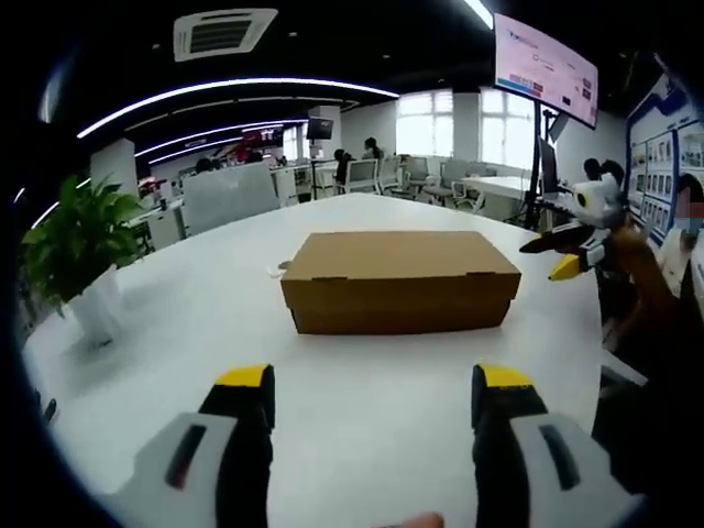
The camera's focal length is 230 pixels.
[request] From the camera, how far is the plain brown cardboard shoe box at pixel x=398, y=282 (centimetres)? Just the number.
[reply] 25.7
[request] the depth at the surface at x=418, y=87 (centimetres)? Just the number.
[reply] 433.5
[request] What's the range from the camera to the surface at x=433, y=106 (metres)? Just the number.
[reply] 4.450
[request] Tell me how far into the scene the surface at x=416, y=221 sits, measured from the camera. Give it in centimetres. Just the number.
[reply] 73.2
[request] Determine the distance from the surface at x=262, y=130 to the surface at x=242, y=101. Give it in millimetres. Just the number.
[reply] 2266
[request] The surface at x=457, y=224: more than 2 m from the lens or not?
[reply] nope
